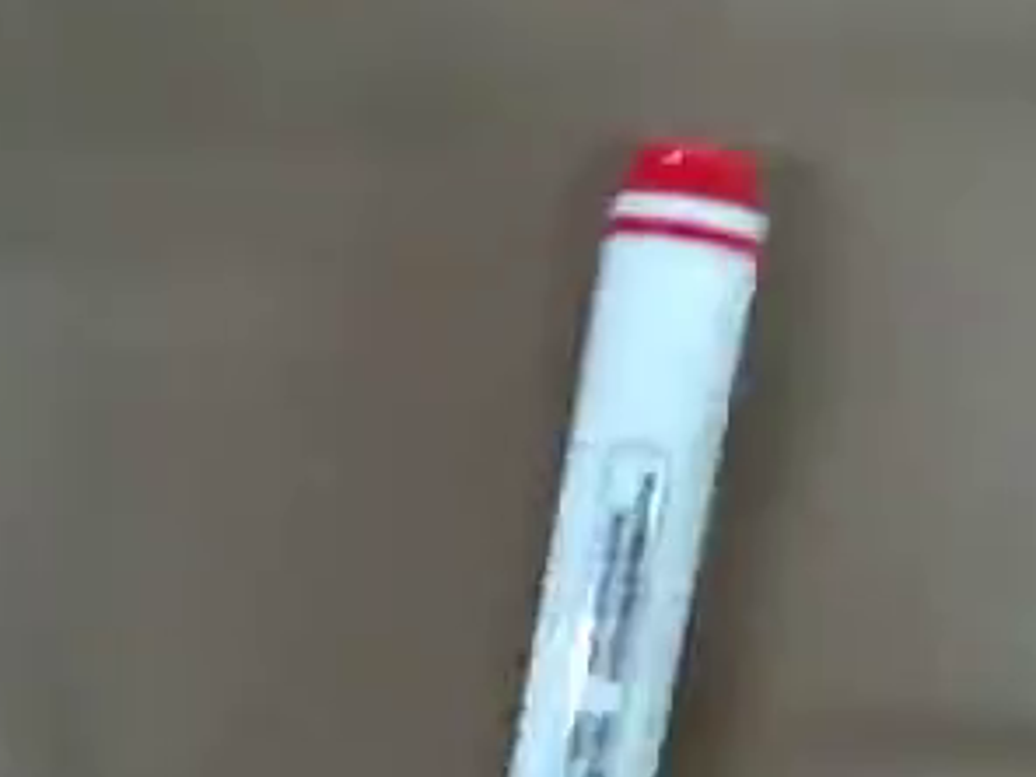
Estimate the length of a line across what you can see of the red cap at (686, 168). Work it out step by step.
True size ≈ 1.2 cm
Opposite edges: (630, 161), (759, 179)
Size in the image = √((759 − 630)² + (179 − 161)²) = 130 px
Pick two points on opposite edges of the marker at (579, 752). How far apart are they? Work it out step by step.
True size ≈ 1.4 cm
Opposite edges: (516, 740), (657, 767)
Size in the image = √((657 − 516)² + (767 − 740)²) = 144 px
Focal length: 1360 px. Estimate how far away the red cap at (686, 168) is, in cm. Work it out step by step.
Distance from the camera = focal length × true size ÷ size in the image = 1360 × 1.2 ÷ 130 = 12.6 cm
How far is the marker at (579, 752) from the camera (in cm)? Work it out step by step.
Distance from the camera = focal length × true size ÷ size in the image = 1360 × 1.4 ÷ 144 = 13.2 cm
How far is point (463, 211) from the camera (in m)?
0.141
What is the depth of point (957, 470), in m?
0.143
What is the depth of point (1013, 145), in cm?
13.9
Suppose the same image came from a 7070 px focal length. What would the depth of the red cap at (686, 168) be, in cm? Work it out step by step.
Distance from the camera = focal length × true size ÷ size in the image = 7070 × 1.2 ÷ 130 = 65.3 cm
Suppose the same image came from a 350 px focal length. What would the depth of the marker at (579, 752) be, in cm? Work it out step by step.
Distance from the camera = focal length × true size ÷ size in the image = 350 × 1.4 ÷ 144 = 3.4 cm
